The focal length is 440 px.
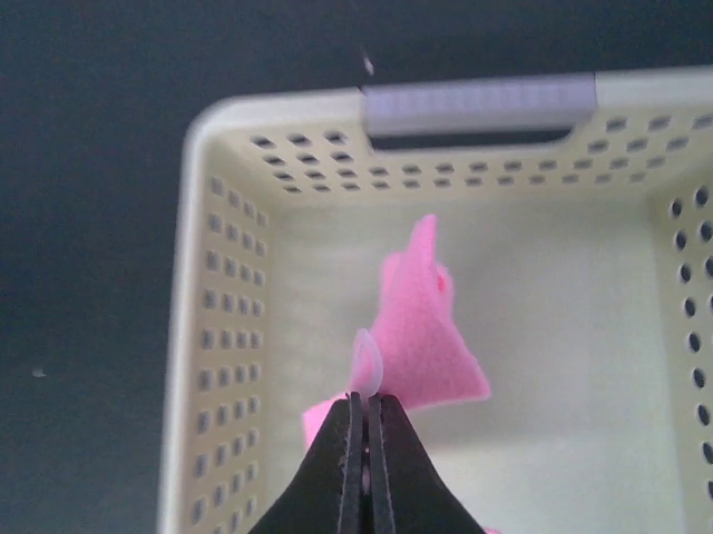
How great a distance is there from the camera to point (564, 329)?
8.24 inches

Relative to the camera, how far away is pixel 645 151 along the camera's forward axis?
0.173 m

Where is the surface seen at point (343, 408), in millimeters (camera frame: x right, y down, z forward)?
(-2, 28, 86)

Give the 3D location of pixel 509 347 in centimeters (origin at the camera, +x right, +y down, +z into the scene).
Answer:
(7.7, 3.9, 21.1)

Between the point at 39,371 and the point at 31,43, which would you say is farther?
the point at 31,43

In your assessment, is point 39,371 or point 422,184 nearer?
point 422,184

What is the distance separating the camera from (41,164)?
26.8cm

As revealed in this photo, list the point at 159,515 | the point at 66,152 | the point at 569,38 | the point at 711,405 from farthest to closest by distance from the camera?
the point at 66,152 → the point at 569,38 → the point at 159,515 → the point at 711,405

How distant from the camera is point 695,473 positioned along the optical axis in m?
0.183

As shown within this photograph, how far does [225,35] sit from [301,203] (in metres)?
0.127

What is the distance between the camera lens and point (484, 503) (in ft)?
0.660

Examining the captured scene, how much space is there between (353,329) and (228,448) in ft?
0.265

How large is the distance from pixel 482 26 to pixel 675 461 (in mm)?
243

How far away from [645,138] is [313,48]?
0.184 m

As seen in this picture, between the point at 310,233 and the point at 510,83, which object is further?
the point at 310,233

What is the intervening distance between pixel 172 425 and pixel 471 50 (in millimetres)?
241

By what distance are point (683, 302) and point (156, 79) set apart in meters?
0.308

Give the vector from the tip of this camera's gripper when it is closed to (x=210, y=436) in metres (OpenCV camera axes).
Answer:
(-0.056, 0.029, 0.066)

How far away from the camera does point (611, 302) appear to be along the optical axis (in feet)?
0.684

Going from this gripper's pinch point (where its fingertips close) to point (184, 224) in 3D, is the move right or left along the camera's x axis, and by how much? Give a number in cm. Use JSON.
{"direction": "left", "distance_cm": 6.3}

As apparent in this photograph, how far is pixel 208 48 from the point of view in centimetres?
26.7

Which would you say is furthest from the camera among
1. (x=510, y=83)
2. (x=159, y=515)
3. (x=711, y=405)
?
(x=159, y=515)

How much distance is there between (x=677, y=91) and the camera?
0.144 meters

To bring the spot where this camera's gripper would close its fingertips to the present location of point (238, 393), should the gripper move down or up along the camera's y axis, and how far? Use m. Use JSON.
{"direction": "down", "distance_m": 0.021}

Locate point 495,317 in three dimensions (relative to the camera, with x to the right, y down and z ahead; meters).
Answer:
(0.070, 0.024, 0.214)

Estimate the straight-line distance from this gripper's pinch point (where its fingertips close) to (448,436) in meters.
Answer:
0.130

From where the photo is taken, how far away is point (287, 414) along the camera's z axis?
219mm
